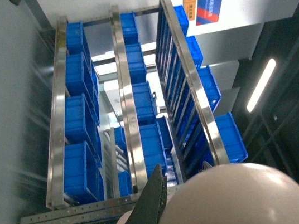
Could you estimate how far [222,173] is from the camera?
0.072 meters

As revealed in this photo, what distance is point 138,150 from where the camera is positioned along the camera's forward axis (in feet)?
5.023

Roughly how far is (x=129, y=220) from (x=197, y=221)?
0.77 inches

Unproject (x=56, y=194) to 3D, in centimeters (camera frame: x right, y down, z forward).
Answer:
(-59.6, 53.5, 144.8)

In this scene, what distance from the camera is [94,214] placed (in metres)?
1.497

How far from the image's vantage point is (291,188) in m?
0.064

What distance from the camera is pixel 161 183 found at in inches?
3.29

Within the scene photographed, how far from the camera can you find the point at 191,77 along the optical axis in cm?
179.7

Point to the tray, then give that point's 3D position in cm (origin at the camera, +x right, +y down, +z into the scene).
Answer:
(231, 139), at (58.1, 19.6, 155.8)

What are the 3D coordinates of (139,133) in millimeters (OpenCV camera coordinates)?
(-72, 158, 1603)

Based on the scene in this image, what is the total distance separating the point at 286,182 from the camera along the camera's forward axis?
66 millimetres

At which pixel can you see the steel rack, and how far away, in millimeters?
[123,92], 1802 millimeters

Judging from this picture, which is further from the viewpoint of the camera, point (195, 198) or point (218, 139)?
point (218, 139)

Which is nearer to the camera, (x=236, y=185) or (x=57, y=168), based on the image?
(x=236, y=185)

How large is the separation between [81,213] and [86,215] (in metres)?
0.037

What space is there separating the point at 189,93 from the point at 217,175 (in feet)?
6.145

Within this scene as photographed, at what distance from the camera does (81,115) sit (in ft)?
5.939

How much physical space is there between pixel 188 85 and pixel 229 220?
1.777 metres
